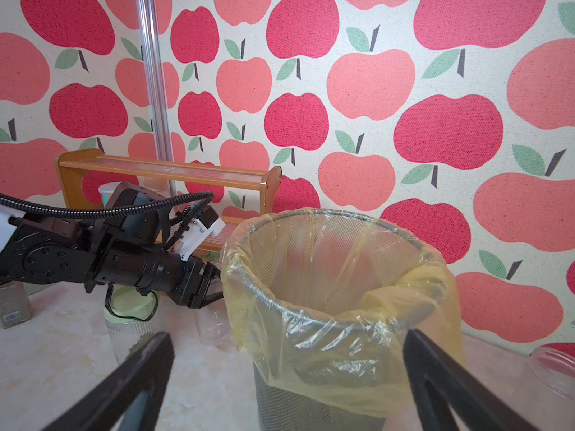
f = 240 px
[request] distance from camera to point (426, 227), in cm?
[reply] Approx. 56.2 cm
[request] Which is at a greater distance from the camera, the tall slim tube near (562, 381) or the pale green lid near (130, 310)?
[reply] The pale green lid
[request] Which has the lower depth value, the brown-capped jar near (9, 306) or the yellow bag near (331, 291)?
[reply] The yellow bag
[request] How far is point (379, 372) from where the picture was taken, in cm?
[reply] Approx. 18.2 cm
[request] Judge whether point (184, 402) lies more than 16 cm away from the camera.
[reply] Yes
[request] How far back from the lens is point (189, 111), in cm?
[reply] Approx. 78.5 cm
